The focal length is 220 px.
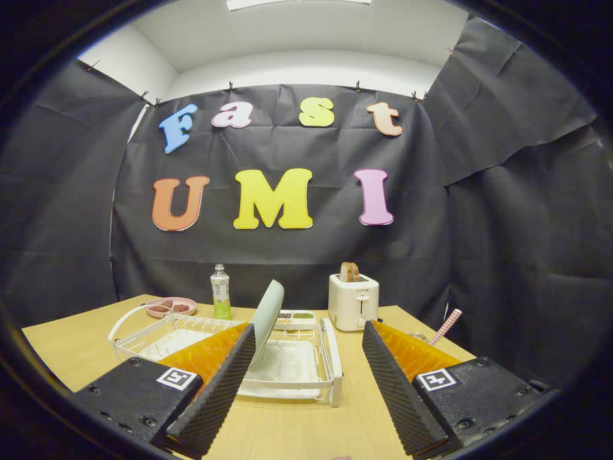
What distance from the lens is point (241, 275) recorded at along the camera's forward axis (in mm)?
918

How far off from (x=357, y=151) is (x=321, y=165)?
0.691 feet

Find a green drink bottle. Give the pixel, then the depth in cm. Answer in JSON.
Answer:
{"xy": [220, 293], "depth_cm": 63.7}

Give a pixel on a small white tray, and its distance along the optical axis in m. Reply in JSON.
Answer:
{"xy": [295, 319], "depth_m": 0.664}

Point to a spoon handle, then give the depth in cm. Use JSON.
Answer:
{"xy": [447, 327], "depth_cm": 26.6}

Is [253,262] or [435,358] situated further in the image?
[253,262]

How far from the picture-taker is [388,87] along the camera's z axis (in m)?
1.090

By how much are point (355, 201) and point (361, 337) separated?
2.268 ft

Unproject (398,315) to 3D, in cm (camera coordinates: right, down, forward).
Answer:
(32.3, 34.4, 66.5)

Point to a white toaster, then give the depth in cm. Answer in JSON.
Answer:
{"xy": [353, 301], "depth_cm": 56.2}

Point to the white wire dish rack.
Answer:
(307, 370)

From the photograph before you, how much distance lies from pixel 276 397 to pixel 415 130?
1436 mm

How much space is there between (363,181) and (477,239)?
2.044 feet

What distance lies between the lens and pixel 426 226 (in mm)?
981

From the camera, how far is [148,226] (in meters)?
0.874

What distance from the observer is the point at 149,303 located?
0.630 m

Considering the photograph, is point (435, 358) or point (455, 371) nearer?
point (455, 371)

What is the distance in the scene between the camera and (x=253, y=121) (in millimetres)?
1012

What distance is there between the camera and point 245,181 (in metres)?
0.977

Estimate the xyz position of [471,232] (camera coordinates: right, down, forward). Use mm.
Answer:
(743, 2, 779)

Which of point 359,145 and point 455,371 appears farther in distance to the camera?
point 359,145

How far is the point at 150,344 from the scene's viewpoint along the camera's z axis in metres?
0.346

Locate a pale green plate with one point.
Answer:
[268,317]
